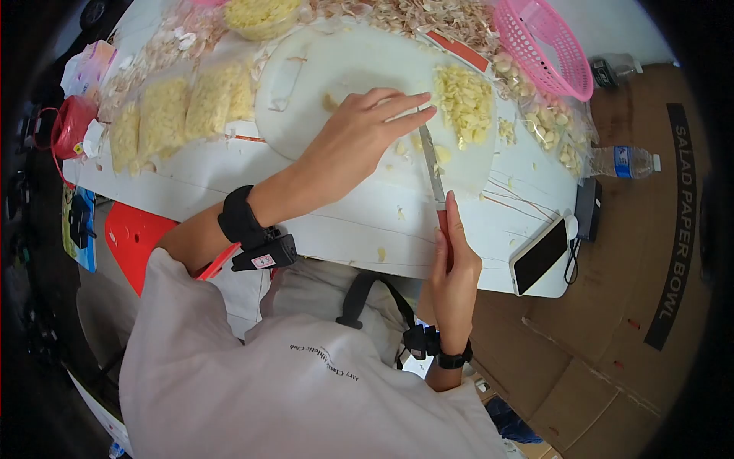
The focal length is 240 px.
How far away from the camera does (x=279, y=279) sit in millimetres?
403

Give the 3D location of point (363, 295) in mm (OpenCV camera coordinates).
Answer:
(3, 102, 352)

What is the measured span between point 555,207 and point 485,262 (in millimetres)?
202

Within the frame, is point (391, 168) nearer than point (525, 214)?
Yes

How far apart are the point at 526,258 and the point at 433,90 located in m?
0.296

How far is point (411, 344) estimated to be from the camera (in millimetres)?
292

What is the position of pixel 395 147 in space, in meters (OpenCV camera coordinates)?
(0.039, -0.095, 0.257)

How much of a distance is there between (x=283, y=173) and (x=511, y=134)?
0.327 m

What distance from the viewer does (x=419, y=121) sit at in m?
0.199

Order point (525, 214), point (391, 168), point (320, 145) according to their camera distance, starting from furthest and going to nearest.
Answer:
point (525, 214), point (391, 168), point (320, 145)

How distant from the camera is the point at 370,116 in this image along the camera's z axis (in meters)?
0.187

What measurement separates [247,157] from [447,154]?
9.56 inches

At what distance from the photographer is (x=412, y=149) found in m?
0.264

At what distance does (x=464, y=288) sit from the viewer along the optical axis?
0.753ft

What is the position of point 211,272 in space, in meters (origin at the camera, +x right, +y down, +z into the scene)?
(-0.155, 0.044, 0.205)

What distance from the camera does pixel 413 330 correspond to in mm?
291

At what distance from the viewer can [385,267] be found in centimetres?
28.6

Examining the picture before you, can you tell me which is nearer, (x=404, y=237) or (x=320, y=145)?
(x=320, y=145)

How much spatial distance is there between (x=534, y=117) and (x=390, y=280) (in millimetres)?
393

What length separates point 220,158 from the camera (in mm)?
235

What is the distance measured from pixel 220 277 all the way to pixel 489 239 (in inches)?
44.00

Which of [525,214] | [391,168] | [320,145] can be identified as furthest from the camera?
[525,214]

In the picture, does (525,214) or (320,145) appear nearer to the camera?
(320,145)
